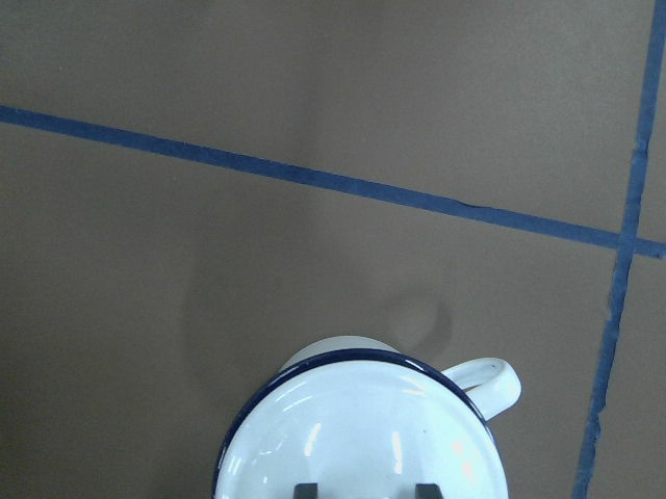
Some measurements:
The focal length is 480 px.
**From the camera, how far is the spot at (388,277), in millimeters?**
284 millimeters

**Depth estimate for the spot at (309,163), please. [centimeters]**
28.7 centimeters

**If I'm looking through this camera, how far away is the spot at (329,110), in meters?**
0.288 meters

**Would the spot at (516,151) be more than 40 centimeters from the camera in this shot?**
no

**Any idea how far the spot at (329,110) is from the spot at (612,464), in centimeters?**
26.7 centimeters

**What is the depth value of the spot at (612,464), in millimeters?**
282 millimeters

